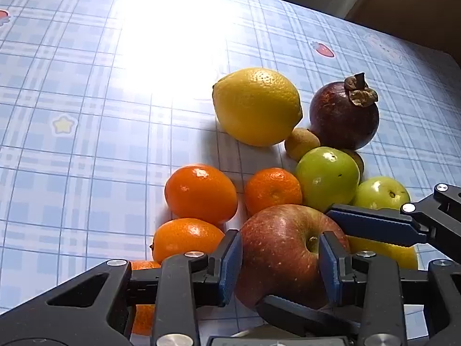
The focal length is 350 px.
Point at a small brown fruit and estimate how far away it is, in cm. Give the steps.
Position in the image: (303, 142)
Endpoints: (285, 152), (313, 133)
Size in pixels = √((313 − 285)² + (152 − 133)²) = 34 px
Actual size ≈ 2.5 cm
Distance = focal length × actual size / size in pixels = 350 × 2.5 / 34 = 25.7 cm
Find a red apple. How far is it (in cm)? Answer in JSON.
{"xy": [281, 256], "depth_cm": 13.8}
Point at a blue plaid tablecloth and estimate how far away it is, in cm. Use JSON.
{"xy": [50, 62], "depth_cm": 22.2}
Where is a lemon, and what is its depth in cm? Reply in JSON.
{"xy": [258, 106], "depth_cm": 23.0}
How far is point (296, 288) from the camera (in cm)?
13.6
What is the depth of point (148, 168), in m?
0.216
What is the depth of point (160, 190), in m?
0.211
